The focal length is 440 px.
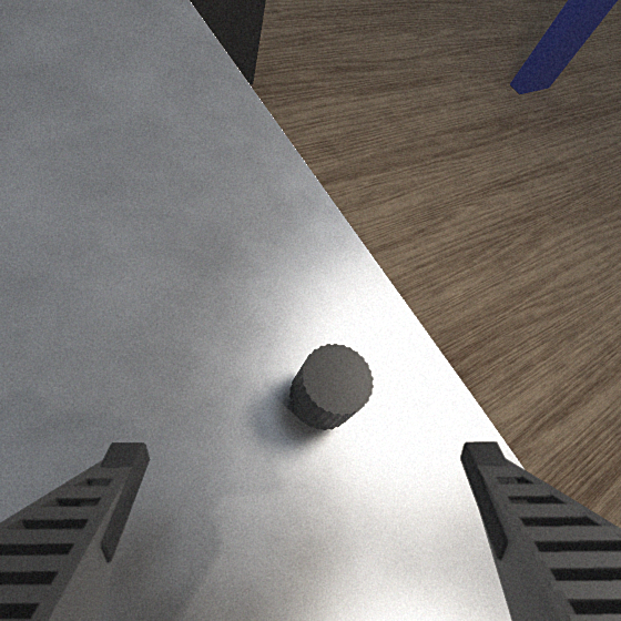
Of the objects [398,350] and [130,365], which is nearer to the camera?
[130,365]

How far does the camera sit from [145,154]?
246 mm

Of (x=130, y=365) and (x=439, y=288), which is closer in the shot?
(x=130, y=365)

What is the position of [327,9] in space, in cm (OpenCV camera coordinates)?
(6.3, -110.7, 161.6)

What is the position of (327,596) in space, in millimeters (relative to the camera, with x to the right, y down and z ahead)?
(6, 108, 166)

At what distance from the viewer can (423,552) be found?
18.2 cm

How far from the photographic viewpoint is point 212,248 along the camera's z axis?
0.227 m

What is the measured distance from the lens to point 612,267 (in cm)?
131.4

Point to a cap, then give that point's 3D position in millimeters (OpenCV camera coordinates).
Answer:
[331,386], at (8, 31, 179)

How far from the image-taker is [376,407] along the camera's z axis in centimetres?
20.8

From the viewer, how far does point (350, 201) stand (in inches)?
46.15

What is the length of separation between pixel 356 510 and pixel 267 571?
0.139 feet

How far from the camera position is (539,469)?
0.931 m

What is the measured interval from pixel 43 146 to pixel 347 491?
9.05 inches

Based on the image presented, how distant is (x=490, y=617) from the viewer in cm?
17.6

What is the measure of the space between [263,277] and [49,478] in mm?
125

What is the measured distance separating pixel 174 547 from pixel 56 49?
28.8 centimetres

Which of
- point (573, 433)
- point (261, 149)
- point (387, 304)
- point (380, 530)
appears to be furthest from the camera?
point (573, 433)
